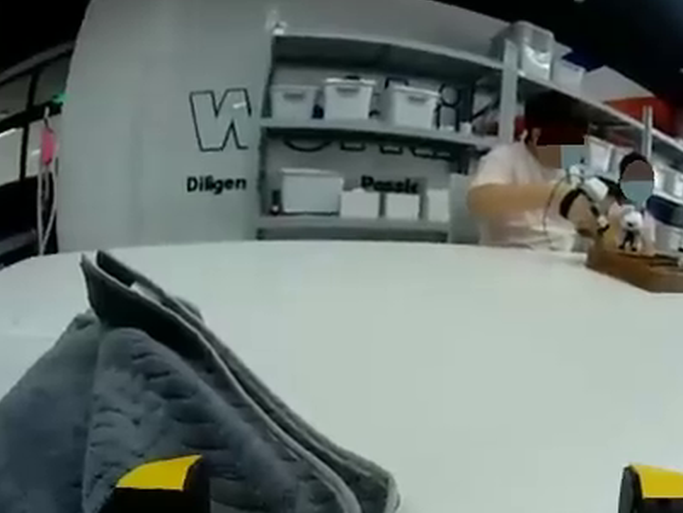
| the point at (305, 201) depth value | 2.23 metres |
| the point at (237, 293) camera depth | 0.51 metres |
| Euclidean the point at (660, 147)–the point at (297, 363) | 4.28 metres |
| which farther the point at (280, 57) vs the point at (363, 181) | the point at (363, 181) |
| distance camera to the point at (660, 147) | 2.61 metres |
